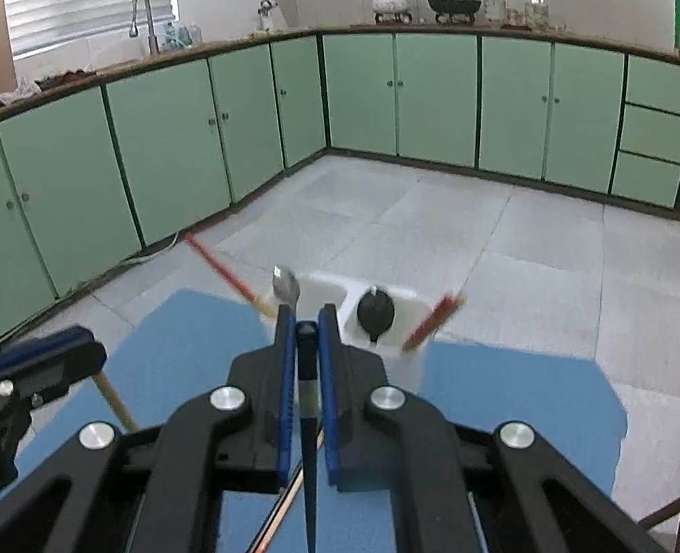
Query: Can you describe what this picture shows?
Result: A black gripper holds a dark, thin object over a blue mat with a white container of utensils on it, in a room with green cabinets and a pale tiled floor.
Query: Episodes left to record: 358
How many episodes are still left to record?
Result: 358 episodes
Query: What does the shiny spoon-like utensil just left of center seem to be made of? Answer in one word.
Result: Metal
Query: Calculate the distance from the point located at (263, 541) to the spot at pixel (235, 89). Report lengths in m. Format: JSON
Result: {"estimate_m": 1.82}
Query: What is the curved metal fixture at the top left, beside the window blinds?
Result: A faucet
Query: Tell which is farther away: the point located at (263, 541) or the spot at pixel (270, 117). Format: JSON
Result: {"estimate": "spot at pixel (270, 117)"}
Query: Between the spot at pixel (165, 166) and the spot at pixel (78, 347), what's the distance (m)? Format: JSON
Result: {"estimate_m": 1.60}
Query: Range to the spot at pixel (78, 347) (m)? Format: JSON
Result: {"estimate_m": 0.14}
